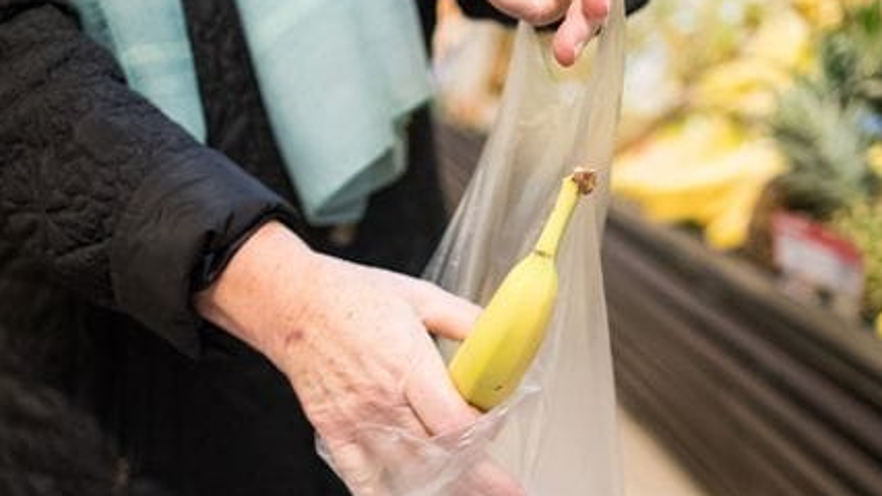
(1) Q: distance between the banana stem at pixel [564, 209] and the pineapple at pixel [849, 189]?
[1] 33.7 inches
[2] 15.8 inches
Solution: 1
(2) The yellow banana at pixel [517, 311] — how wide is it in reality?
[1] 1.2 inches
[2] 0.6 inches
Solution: 1
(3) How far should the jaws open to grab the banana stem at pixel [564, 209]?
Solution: 0.4 inches
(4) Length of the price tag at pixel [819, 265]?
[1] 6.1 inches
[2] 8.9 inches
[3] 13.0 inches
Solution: 1
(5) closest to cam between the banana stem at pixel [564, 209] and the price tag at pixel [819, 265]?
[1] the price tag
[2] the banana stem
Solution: 2
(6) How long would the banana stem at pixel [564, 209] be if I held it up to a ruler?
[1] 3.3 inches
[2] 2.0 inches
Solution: 2
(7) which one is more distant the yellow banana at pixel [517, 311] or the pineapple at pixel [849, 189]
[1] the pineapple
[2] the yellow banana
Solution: 1
